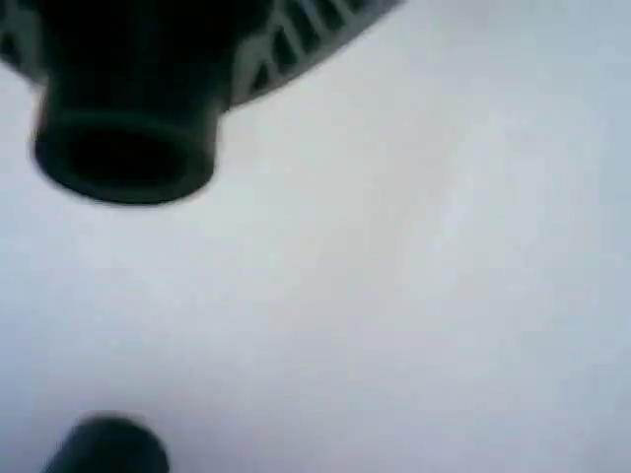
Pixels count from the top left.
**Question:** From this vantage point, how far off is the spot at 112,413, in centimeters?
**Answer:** The camera is 23.3 centimeters from the spot at 112,413.

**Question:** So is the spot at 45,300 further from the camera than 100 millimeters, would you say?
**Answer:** Yes.

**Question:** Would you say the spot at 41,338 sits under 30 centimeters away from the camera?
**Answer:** Yes.

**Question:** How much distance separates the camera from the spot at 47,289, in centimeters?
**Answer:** Its depth is about 21.9 centimeters.

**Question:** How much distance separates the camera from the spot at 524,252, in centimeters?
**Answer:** Depth: 21.7 centimeters.

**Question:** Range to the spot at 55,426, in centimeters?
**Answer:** Approximately 23.4 centimeters.

